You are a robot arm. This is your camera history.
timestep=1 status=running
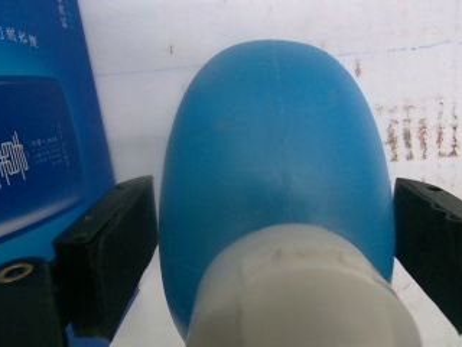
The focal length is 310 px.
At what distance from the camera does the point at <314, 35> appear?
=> 20.5 centimetres
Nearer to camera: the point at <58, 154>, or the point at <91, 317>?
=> the point at <91, 317>
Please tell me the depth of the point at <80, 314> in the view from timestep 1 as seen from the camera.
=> 6.9 centimetres
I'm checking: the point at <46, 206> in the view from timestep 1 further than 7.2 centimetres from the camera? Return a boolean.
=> true
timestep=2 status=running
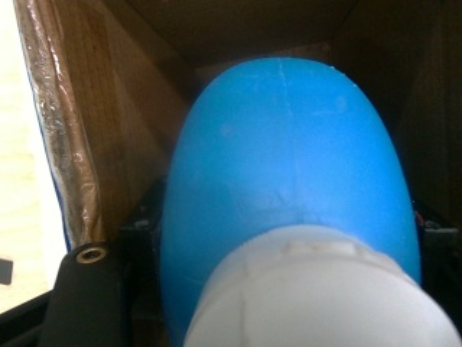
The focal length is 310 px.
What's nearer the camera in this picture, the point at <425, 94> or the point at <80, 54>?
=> the point at <80, 54>
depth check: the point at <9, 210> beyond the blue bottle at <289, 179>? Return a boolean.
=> true
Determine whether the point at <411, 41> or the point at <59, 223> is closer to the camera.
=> the point at <411, 41>
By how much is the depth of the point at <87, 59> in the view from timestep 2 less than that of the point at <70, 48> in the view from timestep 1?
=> 10.7 centimetres
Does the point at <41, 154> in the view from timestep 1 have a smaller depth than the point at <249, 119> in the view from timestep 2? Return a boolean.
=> false
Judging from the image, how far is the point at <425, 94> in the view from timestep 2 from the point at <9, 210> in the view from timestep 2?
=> 30.5 centimetres
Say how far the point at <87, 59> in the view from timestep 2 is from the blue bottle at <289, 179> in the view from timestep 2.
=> 5.7 centimetres
